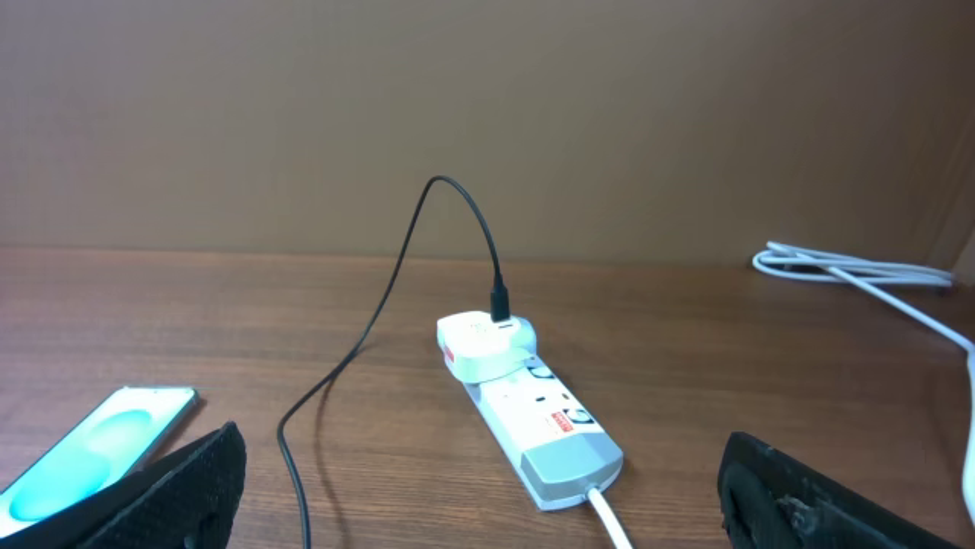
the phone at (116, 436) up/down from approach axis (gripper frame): 18 cm down.
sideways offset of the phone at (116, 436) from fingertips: 26 cm left.
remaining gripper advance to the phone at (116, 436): 19 cm.
